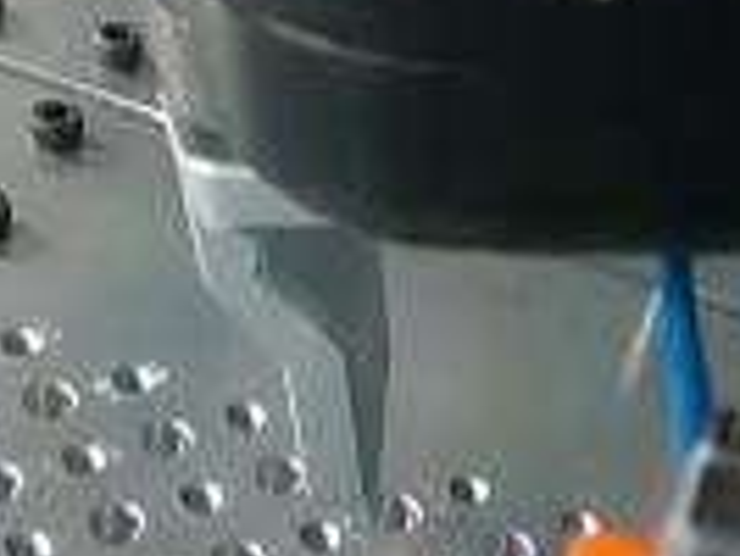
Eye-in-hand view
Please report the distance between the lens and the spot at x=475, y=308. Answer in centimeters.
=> 32.0 centimeters.
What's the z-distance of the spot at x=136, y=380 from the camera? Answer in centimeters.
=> 29.6 centimeters.
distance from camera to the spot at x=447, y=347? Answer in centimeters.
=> 31.1 centimeters.
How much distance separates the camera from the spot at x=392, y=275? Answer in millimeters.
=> 324 millimeters.
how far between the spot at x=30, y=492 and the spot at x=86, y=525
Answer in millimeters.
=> 11 millimeters.
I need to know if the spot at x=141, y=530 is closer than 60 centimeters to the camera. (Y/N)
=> Y.
